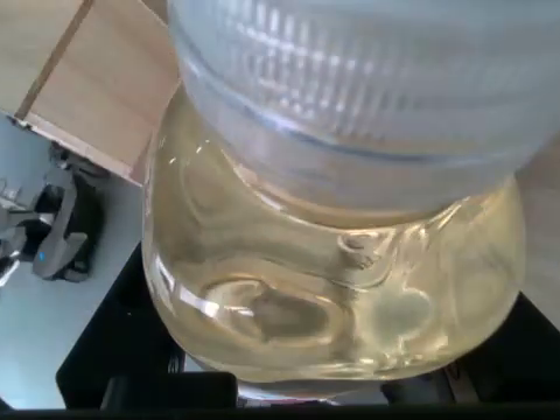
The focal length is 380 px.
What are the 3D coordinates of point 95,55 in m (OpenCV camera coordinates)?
(-0.372, -0.311, 0.741)

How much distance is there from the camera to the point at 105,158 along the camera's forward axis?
82.2cm

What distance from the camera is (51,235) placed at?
184.9 cm

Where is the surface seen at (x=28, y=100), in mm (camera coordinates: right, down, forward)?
(-471, -205, 682)

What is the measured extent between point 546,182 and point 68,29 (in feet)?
2.65

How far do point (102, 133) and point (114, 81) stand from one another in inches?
4.54

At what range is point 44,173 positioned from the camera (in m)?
2.48

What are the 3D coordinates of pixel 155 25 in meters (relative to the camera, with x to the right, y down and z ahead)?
(-0.268, -0.399, 0.800)

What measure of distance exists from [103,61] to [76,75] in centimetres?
6.3

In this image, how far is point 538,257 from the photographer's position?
1.369ft

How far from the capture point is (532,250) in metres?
0.42

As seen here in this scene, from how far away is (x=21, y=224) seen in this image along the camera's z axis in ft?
6.17

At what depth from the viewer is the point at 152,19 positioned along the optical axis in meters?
0.79

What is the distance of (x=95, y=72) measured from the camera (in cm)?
75.3

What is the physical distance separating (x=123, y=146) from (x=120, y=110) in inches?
3.19

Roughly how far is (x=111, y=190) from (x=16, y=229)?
514 millimetres

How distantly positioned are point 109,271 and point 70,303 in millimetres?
322

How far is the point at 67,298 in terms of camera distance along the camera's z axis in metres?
1.93
